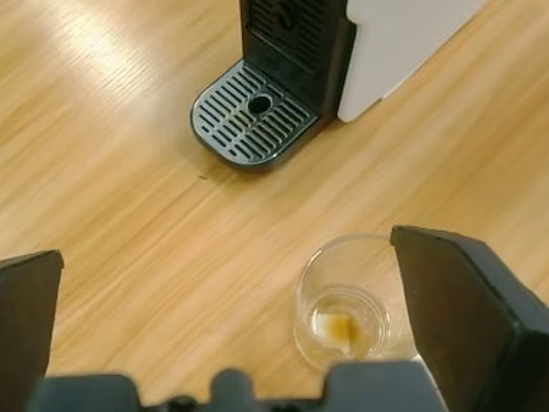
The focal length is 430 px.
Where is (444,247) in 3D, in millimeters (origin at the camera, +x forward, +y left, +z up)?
(100, -38, -9)

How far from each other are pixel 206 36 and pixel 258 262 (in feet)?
0.74

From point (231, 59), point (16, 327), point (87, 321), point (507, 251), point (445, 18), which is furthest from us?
point (231, 59)

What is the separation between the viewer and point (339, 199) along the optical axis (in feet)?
1.12

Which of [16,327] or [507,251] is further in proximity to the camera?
[507,251]

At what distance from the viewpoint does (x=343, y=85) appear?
0.33 metres

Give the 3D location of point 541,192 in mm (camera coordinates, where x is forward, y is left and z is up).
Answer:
(345, -196, 8)

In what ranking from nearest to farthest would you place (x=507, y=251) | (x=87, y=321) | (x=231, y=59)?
(x=87, y=321) < (x=507, y=251) < (x=231, y=59)

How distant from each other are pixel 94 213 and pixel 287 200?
0.508ft

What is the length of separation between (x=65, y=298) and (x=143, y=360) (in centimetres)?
7.9

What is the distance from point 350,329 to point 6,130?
0.34m

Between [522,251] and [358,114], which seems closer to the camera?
[522,251]

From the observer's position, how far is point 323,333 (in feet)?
0.96

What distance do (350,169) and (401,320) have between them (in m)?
0.12

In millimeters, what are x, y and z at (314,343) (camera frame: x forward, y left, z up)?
(289, -29, -95)

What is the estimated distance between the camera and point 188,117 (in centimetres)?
37.9

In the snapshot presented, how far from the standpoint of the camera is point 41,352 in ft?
0.30

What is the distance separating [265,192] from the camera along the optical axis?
1.133ft

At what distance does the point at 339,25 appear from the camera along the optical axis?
0.28 metres

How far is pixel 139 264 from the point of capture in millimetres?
316

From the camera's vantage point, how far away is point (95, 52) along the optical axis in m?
0.41

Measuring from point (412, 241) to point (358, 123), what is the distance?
273 mm
